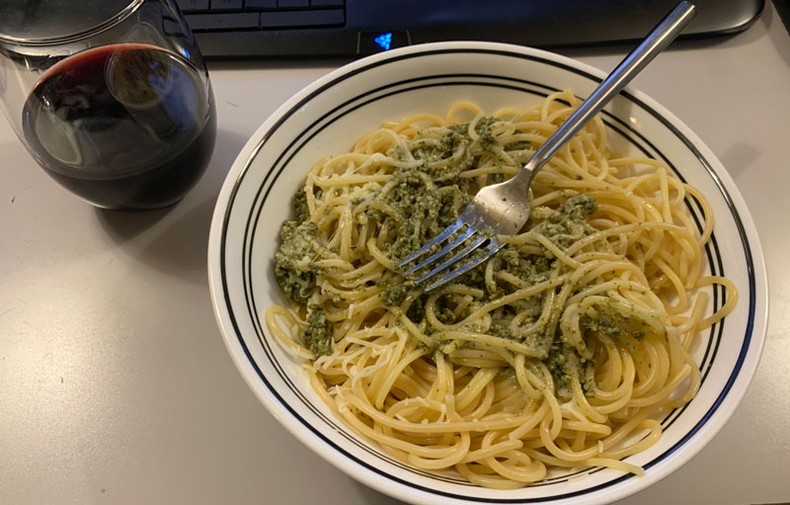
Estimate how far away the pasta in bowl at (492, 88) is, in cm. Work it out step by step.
Opposite edges: (207, 271), (767, 271)
True span ≈ 25.6 cm
Span in pixels = 767 − 207 = 560 px
Focal length ≈ 600 px
Depth = focal length × true span ÷ span in pixels = 600 × 25.6 ÷ 560 = 27.4 cm
